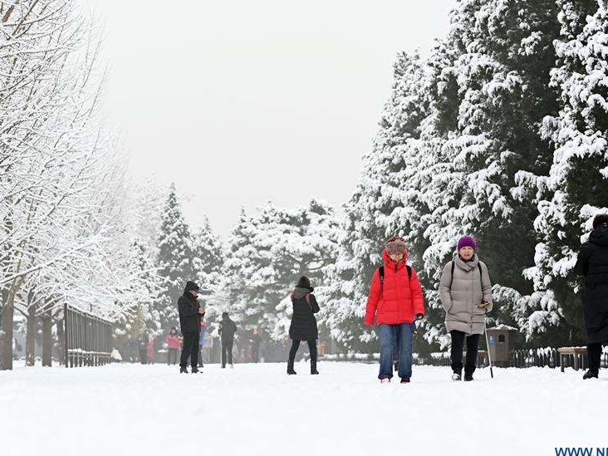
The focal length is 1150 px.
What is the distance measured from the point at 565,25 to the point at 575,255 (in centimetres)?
455

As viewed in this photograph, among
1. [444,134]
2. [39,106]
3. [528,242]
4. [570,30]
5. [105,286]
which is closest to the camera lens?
[39,106]

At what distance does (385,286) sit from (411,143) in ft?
77.0

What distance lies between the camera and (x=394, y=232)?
36359mm

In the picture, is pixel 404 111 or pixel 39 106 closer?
pixel 39 106

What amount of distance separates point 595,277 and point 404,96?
1137 inches

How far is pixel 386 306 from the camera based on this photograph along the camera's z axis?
49.4 feet

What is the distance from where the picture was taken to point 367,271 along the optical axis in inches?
1723

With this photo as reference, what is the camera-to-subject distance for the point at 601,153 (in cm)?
2056

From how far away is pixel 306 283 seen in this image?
22.0m

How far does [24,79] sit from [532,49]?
11.7 metres

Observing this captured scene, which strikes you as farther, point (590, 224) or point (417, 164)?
point (417, 164)

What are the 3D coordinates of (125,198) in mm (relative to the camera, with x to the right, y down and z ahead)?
(-7530, -1223, 48354)

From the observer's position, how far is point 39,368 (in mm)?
33963

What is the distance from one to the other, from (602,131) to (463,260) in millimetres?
6664

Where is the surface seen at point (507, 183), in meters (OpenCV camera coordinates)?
(4.79, -1.06, 27.06)

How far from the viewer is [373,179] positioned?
43.4 metres

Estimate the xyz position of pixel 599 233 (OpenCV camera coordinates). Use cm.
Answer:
(364, 7, 1414)

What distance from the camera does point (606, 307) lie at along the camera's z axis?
1404 cm

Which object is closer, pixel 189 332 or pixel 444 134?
pixel 189 332

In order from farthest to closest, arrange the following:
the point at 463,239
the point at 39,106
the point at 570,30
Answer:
the point at 570,30, the point at 39,106, the point at 463,239

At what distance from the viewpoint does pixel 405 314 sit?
15.0m

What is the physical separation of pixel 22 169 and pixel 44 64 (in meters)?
3.66
